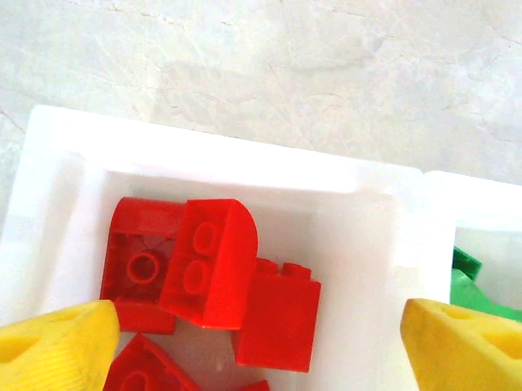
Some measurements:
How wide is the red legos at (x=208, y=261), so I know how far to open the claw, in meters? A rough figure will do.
Around 0.03 m across.

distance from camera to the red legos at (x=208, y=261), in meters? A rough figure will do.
Depth: 0.12 m.

